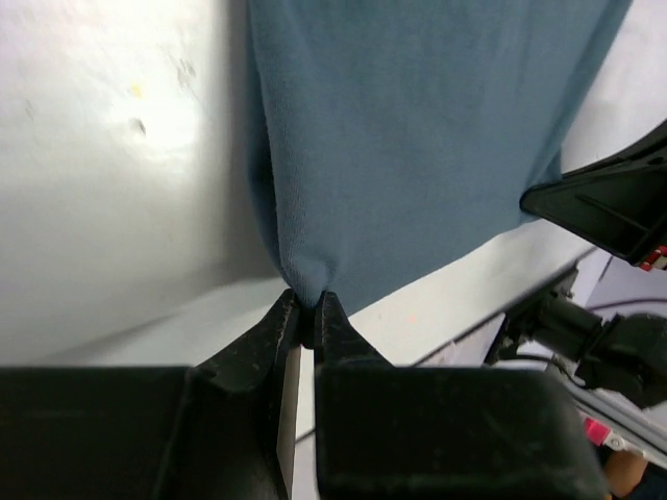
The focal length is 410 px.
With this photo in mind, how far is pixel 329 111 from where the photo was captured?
0.487 ft

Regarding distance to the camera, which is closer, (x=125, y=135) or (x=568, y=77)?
(x=125, y=135)

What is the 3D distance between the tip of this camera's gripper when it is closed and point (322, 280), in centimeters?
0.9

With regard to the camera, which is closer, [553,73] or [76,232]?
[76,232]

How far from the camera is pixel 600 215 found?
28.1 cm

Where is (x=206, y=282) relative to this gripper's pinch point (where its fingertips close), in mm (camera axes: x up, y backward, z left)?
(6, -3, 39)

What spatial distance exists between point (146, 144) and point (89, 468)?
10.4 centimetres

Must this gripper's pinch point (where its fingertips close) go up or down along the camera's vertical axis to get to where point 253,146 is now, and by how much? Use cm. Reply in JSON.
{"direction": "up", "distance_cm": 5.3}

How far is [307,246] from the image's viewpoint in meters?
0.157

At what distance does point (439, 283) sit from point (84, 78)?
0.242 metres

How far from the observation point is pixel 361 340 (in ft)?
0.318

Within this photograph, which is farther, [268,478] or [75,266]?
[75,266]

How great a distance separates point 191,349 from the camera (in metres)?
0.161

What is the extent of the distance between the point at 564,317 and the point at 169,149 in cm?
47.2

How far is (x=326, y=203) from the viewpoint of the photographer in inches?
6.38

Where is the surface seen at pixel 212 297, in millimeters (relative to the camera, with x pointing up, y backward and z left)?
(-17, -157, 44)

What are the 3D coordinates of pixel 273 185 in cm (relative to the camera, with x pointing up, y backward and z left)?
(2.5, -14.9, 1.9)

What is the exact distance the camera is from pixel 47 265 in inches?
4.43

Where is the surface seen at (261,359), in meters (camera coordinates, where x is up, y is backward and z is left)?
(-0.022, -0.085, 0.013)

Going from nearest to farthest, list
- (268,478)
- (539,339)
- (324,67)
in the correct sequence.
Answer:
(268,478) < (324,67) < (539,339)

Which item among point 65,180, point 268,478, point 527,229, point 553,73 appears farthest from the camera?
point 527,229

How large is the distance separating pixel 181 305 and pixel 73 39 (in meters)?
0.088

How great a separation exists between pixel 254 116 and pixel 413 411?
122 millimetres

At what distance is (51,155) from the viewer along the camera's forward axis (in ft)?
0.334

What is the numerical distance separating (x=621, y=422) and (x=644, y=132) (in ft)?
1.562

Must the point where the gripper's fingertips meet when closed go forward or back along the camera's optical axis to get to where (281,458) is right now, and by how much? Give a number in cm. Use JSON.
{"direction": "back", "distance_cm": 6.5}

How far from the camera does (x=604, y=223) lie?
0.282 m
